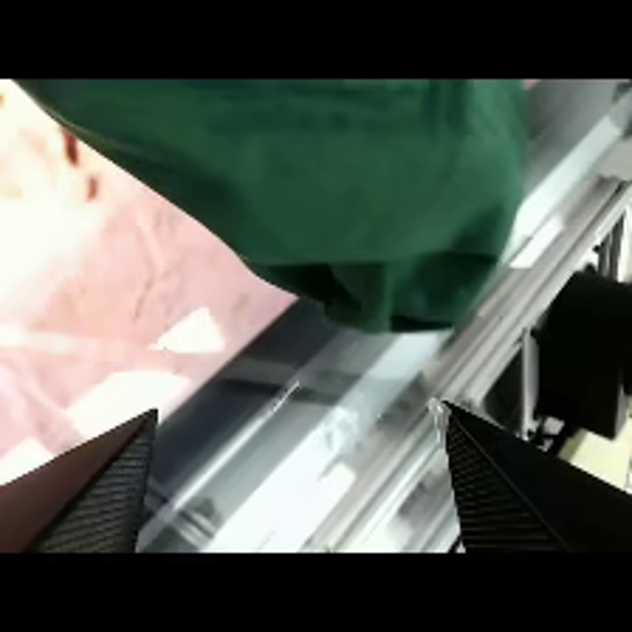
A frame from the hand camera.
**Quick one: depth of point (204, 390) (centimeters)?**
35 cm

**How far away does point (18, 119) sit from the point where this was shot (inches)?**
9 in

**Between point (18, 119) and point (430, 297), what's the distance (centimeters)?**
18 cm

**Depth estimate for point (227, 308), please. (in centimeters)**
34 cm

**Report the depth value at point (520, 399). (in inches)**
24 in

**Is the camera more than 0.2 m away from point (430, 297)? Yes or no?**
yes

